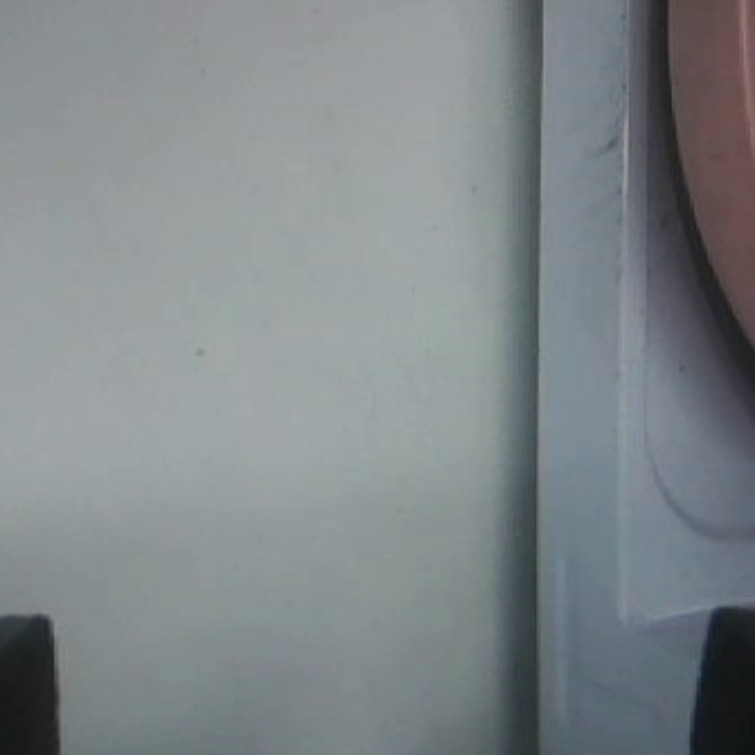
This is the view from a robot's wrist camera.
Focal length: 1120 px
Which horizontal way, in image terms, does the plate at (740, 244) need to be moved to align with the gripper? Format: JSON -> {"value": "left"}
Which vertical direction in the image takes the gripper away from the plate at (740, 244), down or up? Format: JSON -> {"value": "down"}
